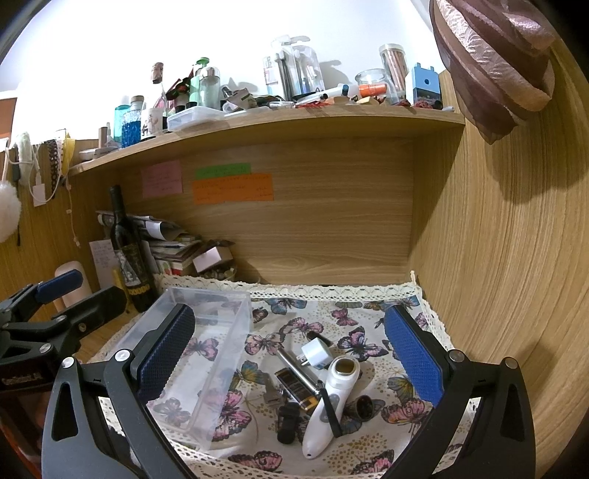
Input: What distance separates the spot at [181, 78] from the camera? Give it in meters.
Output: 0.366
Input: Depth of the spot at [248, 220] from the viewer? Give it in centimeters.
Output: 52.2
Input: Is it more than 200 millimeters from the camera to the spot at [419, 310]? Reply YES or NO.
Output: YES.
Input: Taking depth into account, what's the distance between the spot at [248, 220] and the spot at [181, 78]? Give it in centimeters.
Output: 38.3
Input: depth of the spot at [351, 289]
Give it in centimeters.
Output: 45.3
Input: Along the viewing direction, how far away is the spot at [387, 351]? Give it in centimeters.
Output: 30.4
